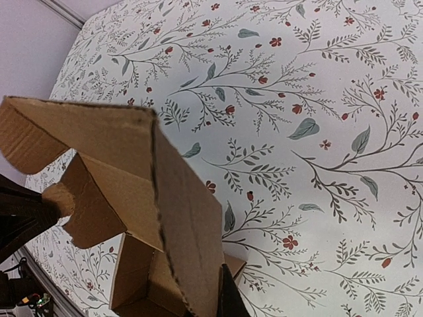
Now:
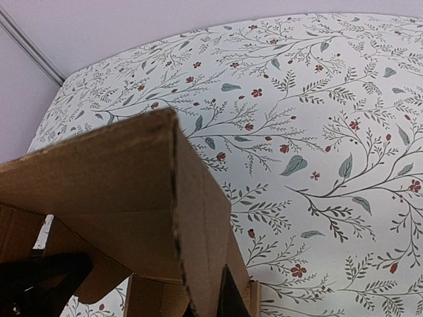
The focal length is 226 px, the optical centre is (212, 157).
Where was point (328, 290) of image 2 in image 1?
[315, 268]
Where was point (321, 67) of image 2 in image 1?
[352, 20]
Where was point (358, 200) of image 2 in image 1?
[367, 181]
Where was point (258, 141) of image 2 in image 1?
[270, 97]
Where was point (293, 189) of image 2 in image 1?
[300, 155]
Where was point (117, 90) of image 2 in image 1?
[133, 33]
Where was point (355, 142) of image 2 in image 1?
[377, 115]
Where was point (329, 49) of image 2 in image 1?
[364, 1]
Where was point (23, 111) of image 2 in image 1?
[43, 59]
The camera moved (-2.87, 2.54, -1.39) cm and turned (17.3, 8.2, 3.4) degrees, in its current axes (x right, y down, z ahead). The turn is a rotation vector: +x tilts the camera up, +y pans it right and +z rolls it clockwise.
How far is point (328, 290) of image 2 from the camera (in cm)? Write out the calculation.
In image 1: (315, 268)
Lens distortion: too large to triangulate
Depth by eye ≈ 16.9 cm
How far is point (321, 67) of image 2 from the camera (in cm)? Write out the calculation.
In image 1: (352, 20)
Lens distortion: too large to triangulate
Depth by eye ≈ 29.7 cm
